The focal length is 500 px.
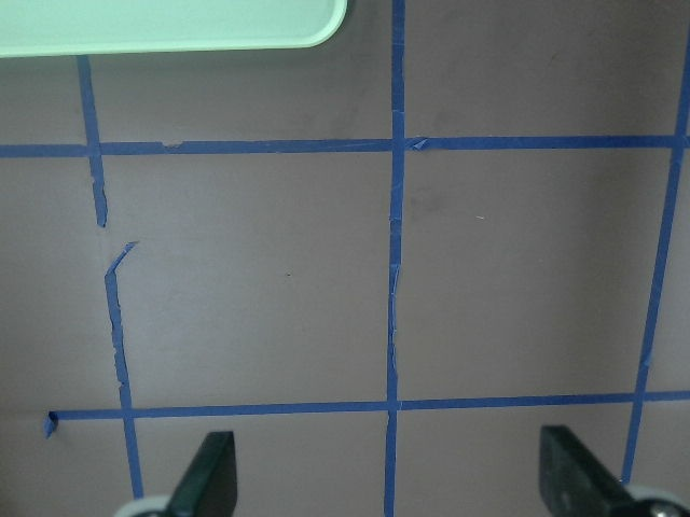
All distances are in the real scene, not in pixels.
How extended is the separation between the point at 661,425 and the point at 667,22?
0.370 metres

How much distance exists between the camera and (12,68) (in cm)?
38.2

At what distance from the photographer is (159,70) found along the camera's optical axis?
1.271ft

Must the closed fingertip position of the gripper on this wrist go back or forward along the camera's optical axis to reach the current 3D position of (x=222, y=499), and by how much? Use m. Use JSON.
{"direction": "back", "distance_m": 0.030}

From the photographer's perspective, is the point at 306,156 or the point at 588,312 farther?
the point at 588,312

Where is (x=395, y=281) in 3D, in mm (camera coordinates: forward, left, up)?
(441, -43, -19)

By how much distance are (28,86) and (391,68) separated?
11.14 inches

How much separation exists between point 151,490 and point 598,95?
1.767 feet

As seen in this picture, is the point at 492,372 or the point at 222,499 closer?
the point at 222,499

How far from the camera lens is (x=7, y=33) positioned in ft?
1.228

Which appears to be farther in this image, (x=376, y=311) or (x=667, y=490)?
(x=667, y=490)

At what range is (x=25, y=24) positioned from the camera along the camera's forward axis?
1.224 ft

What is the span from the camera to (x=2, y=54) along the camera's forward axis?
36.5cm

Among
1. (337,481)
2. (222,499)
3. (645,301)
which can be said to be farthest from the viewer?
(337,481)

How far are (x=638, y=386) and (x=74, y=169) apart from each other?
1.776 ft

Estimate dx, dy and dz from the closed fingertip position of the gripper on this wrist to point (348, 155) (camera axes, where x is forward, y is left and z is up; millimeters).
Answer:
(250, 10, 144)

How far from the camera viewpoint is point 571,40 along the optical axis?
39.5 cm

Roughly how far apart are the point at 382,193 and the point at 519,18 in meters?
0.172

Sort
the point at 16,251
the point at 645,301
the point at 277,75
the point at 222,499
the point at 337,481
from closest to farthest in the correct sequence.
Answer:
1. the point at 222,499
2. the point at 277,75
3. the point at 16,251
4. the point at 645,301
5. the point at 337,481

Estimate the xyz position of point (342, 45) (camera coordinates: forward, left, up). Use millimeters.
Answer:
(389, 3, 167)

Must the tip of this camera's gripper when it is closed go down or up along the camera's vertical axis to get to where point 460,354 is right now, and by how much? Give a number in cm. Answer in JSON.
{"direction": "down", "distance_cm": 3.0}

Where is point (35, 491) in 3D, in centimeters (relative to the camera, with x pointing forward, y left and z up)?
(47.9, 30.0, -22.3)

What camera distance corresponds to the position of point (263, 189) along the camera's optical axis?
41.5 cm

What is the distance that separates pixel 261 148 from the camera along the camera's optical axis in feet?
1.332

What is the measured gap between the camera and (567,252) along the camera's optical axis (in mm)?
441

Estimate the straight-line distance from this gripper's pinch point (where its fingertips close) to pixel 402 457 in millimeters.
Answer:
355

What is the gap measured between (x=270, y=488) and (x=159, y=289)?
224 mm
